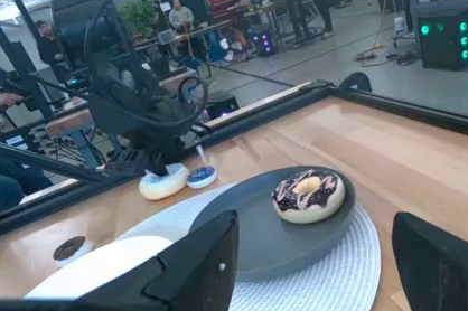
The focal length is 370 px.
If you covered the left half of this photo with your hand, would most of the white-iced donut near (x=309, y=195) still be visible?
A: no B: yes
B
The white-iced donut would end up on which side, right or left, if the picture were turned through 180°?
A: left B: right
A
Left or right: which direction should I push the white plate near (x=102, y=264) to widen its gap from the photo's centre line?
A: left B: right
A
